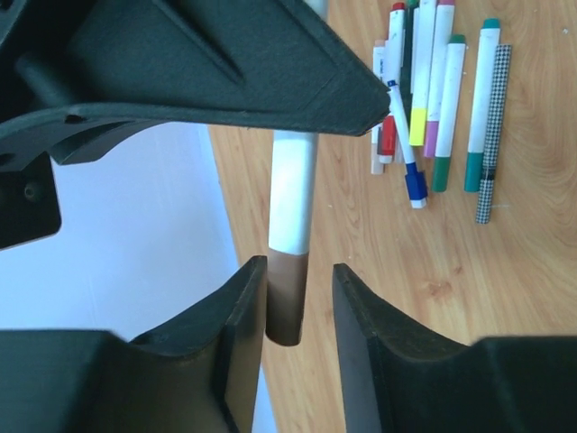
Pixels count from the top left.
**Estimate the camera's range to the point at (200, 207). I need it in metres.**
Depth: 0.725 m.

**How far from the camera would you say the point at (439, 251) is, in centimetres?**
Looks like 34.3 cm.

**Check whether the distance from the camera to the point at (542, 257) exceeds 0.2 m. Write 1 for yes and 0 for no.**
1

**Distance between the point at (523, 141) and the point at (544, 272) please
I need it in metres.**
Straight line: 0.095 m.

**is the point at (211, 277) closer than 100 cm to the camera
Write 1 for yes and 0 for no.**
1

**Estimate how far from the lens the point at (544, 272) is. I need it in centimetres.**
Looks like 27.1 cm.

